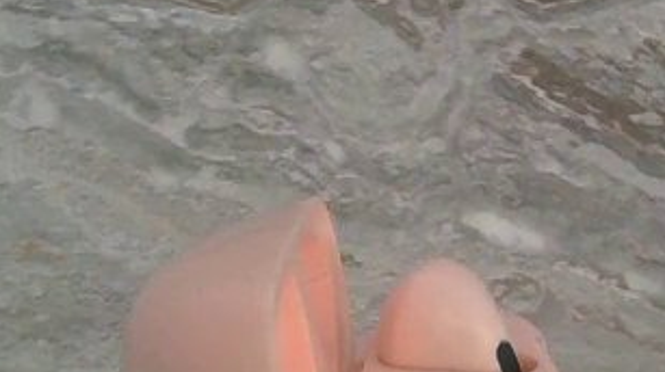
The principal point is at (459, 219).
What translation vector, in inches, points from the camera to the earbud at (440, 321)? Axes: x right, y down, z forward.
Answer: (-0.1, 0.4, 3.3)
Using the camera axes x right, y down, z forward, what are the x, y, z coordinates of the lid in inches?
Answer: (-0.7, 0.3, 2.5)
